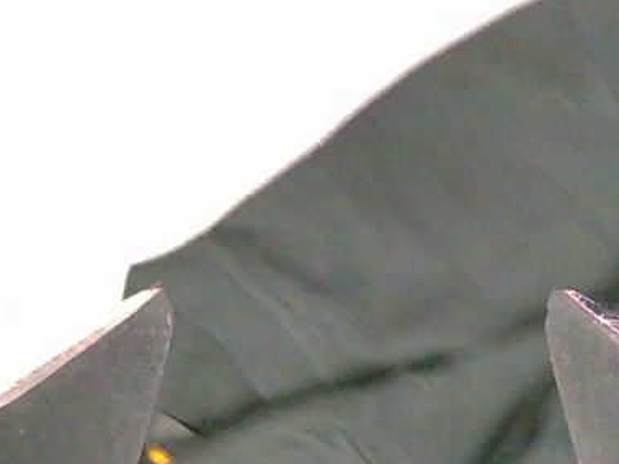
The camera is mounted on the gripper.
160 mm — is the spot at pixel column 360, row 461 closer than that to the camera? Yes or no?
no

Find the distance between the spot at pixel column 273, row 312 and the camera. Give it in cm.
25.2

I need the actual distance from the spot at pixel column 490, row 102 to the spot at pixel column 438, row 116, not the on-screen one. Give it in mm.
19

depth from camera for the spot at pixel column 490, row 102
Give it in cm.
22.1

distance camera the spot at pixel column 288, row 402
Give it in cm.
26.5

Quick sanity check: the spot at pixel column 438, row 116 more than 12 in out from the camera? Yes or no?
no

